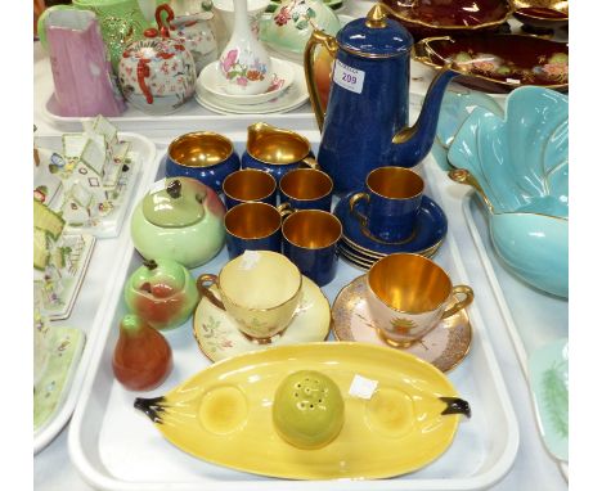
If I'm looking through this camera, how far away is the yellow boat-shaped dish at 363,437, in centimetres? about 70.6 centimetres
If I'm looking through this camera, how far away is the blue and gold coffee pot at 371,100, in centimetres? about 84.7 centimetres
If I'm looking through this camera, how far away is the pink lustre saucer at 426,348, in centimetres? about 77.1 centimetres
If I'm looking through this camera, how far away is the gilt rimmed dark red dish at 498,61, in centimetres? about 113.0 centimetres
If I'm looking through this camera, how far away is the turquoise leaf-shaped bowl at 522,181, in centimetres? about 95.3 centimetres
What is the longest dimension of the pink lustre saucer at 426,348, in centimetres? about 13.1 centimetres
